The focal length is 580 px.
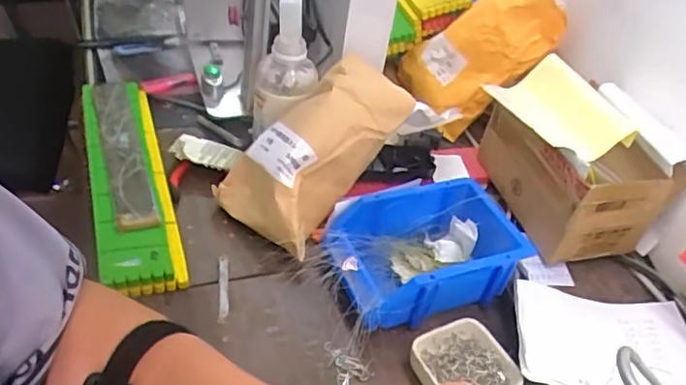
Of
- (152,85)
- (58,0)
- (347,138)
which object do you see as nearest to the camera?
(347,138)

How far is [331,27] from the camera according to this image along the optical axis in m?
0.775

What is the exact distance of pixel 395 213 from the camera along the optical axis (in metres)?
0.631

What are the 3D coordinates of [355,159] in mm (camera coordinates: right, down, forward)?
(13, -37, 639)

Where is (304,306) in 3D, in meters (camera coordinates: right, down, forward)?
(-0.038, 0.114, 0.584)

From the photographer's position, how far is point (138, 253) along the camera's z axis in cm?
57.1

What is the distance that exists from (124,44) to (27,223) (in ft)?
1.867

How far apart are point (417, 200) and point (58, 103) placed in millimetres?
901

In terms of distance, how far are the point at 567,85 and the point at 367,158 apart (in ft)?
0.825

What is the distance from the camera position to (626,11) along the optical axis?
752 millimetres

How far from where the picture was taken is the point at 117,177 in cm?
63.7

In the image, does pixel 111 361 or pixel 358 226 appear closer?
pixel 111 361

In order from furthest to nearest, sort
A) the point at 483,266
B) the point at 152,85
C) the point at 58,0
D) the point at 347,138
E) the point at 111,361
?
1. the point at 58,0
2. the point at 152,85
3. the point at 347,138
4. the point at 483,266
5. the point at 111,361

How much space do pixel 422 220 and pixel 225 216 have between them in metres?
0.221

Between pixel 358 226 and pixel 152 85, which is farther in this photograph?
pixel 152 85

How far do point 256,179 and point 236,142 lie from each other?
0.496 ft

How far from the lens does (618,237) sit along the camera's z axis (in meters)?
0.658

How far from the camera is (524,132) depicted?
661mm

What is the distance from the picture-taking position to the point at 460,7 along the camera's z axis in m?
0.875

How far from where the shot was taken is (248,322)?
1.834ft

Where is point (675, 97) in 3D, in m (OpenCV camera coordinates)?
(0.486, -0.139, 0.853)

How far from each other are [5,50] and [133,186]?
0.776 m

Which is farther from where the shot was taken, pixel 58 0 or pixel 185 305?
pixel 58 0
